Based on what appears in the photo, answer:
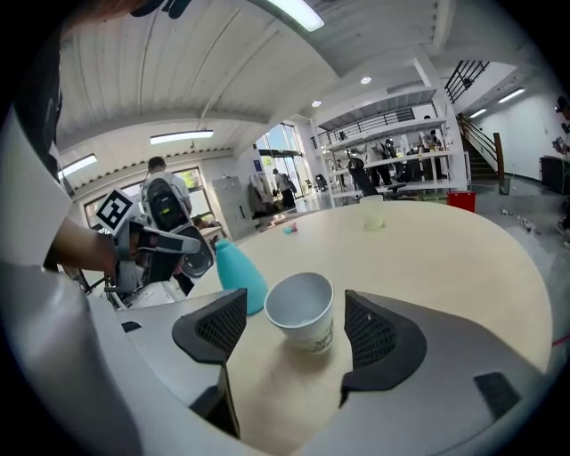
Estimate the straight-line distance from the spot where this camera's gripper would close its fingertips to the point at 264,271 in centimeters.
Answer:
26.9

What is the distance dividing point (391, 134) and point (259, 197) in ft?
13.35

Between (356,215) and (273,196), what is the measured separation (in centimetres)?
504.1

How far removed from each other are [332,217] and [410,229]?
370 mm

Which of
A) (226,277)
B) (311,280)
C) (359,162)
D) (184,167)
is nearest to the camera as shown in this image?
(311,280)

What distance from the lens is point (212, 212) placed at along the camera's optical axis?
154.47 inches

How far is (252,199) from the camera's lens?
4699mm

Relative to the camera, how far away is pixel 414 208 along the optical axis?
44.4cm

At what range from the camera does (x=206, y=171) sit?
3531mm

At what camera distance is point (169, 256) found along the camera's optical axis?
6.49 inches

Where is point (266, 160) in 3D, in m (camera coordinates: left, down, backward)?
(1.027, -2.816, -5.321)

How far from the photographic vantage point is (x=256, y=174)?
15.720ft

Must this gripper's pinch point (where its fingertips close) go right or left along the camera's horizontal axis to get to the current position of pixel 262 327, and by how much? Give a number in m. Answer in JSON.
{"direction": "left", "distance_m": 0.039}

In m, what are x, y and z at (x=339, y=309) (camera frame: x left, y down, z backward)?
(-0.074, 0.126, -0.180)

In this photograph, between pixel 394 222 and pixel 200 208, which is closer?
pixel 394 222

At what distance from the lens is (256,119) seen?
2.54 metres

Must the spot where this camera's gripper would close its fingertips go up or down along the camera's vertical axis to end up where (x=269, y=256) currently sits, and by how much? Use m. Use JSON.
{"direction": "down", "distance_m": 0.047}

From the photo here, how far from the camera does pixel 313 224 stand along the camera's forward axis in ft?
2.08

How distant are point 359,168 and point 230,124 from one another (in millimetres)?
3085

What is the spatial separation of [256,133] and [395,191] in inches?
137.89

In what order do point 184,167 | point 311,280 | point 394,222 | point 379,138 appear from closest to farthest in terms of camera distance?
point 311,280 < point 394,222 < point 379,138 < point 184,167

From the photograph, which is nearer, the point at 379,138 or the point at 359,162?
the point at 359,162

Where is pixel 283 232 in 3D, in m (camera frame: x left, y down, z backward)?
(0.035, 0.024, -0.654)

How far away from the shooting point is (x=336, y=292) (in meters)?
0.22

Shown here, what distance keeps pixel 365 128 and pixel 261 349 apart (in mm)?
8240

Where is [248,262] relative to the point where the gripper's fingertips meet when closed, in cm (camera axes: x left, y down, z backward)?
(6.6, 0.7, -11.4)

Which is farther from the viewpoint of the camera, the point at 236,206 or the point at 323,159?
the point at 236,206
